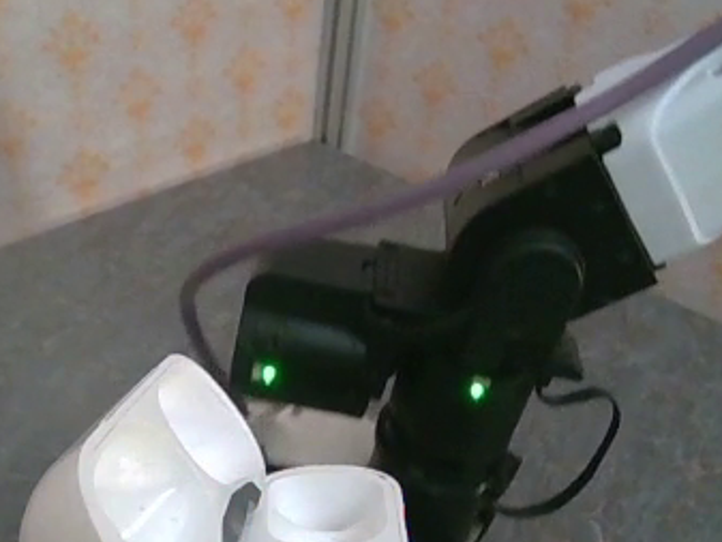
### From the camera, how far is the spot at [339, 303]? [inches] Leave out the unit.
12.9

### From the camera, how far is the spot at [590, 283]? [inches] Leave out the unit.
11.8

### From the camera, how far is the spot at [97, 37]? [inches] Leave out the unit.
30.2

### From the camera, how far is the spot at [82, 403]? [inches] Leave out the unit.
22.8

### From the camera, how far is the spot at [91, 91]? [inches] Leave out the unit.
30.7

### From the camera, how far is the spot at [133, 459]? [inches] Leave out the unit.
3.1

